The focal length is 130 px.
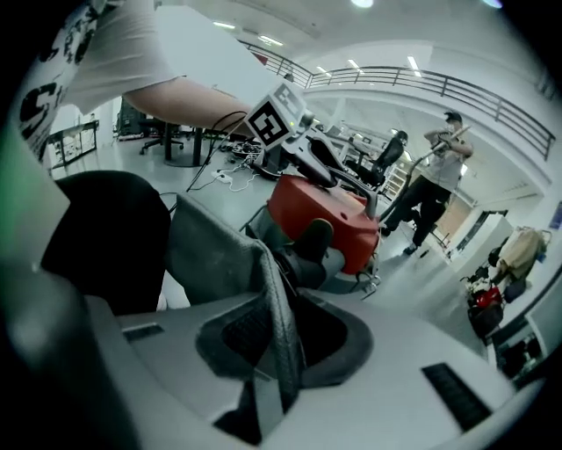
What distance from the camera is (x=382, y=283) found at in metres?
0.674

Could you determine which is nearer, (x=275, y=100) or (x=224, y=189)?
(x=275, y=100)

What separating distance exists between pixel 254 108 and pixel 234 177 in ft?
3.908

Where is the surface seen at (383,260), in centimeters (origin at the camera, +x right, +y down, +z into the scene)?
(76.5, 29.4, 88.1)

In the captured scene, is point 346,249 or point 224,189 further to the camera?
point 224,189

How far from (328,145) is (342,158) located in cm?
178.2

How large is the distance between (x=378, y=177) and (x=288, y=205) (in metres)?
1.970

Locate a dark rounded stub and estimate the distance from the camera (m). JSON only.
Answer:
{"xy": [313, 236], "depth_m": 0.133}

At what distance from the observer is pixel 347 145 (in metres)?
1.552

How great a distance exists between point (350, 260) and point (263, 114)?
24.7cm

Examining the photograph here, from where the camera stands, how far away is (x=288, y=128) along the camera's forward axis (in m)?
0.164

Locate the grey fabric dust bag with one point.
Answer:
(211, 254)

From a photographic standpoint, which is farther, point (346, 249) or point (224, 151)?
point (224, 151)

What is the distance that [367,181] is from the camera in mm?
1708

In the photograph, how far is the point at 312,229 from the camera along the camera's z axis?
0.131 metres

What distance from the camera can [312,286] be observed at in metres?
0.143

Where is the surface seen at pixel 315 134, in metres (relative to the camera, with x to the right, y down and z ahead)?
(0.061, -0.181, 0.236)

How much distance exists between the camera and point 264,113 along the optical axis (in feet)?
0.519

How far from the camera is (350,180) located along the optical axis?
0.708 feet
